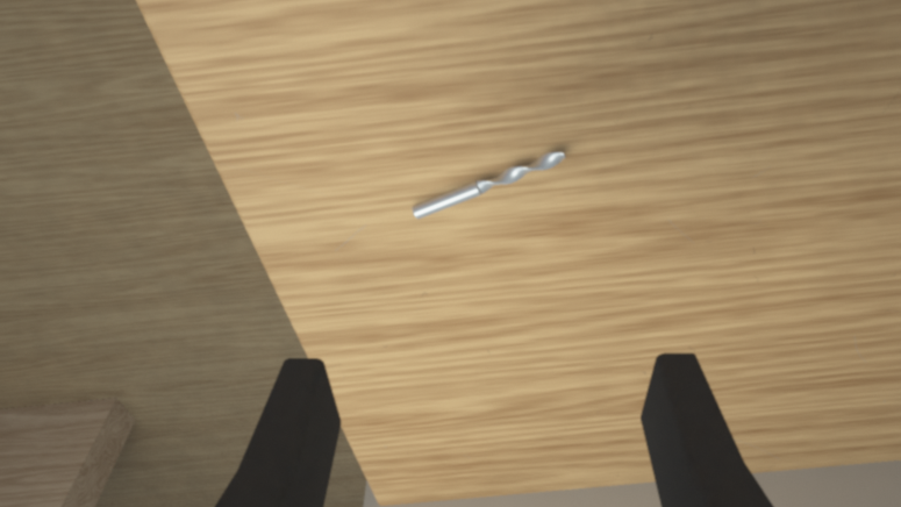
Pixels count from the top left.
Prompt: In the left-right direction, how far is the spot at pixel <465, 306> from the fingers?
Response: 1.1 centimeters left

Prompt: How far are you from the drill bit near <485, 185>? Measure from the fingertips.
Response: 12.4 centimeters

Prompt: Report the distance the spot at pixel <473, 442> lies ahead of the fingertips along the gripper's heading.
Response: 12.7 centimeters

